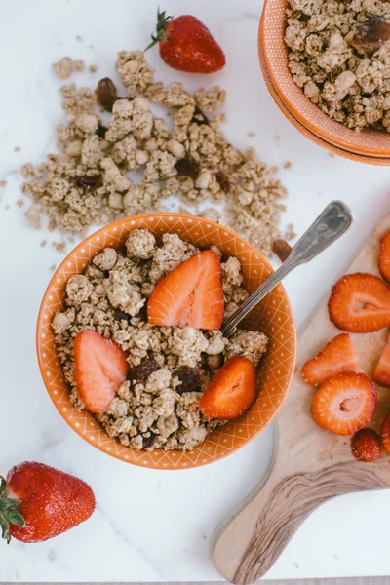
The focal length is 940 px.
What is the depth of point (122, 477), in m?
0.583
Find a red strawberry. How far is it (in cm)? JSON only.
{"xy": [97, 370], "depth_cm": 49.7}
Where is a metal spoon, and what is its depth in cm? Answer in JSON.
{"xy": [297, 256], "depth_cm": 49.1}
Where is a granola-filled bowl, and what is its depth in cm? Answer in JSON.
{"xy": [257, 321], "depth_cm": 53.8}
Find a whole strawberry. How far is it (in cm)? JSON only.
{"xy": [187, 45], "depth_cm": 57.4}
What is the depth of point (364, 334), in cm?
58.5
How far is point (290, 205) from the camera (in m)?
0.598
